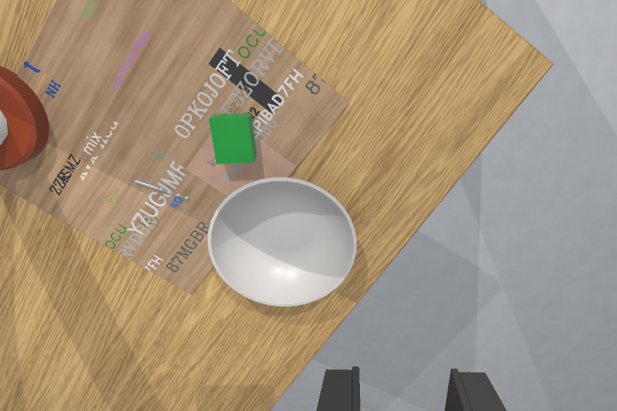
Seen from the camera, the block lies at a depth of 13.5 in.
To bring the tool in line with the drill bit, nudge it left.
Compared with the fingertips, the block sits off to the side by 4.6 in to the left.
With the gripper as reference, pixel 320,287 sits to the left.
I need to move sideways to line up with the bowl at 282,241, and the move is 3.3 in to the left.
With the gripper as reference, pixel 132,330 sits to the left.
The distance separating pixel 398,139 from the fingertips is 11.6 in.
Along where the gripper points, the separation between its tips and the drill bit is 10.8 in.
